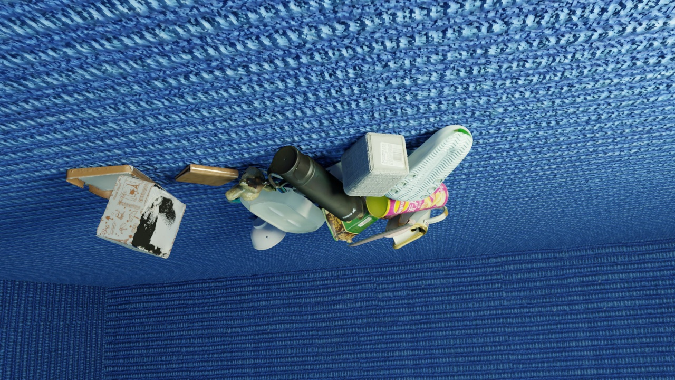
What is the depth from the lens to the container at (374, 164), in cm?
89.5
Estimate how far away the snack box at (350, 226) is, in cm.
119.7
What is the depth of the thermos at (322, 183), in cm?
97.4
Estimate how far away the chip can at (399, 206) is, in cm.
113.2
